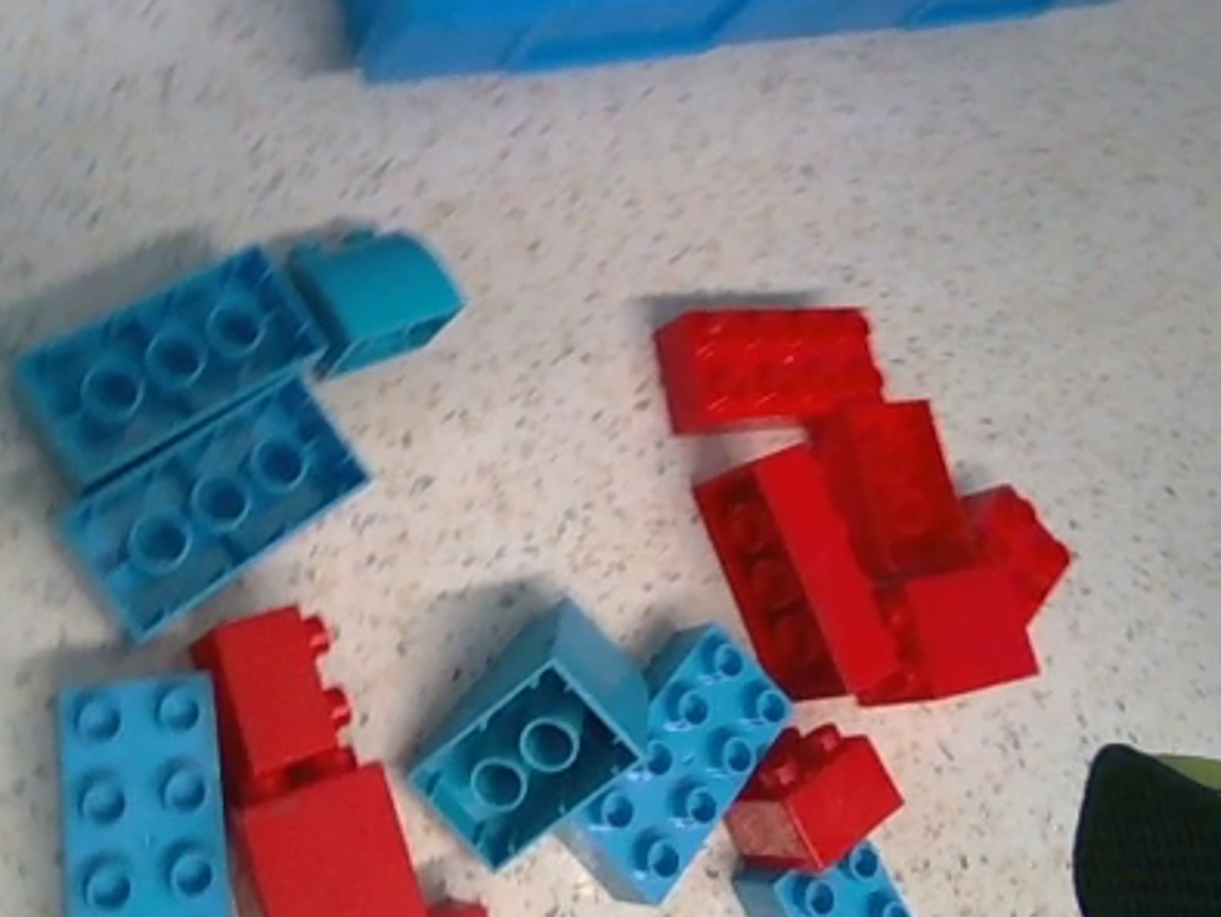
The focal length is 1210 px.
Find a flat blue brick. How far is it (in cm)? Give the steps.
Pixel: (147, 841)
Edge pixels: (64, 855), (227, 838)
Span in pixels = √((227 − 64)² + (855 − 838)²) = 164 px
Physical span ≈ 3.2 cm
Depth = focal length × physical span ÷ span in pixels = 1210 × 3.2 ÷ 164 = 23.6 cm
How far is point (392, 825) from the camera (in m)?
0.25
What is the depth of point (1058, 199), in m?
0.44
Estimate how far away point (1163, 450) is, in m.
0.42
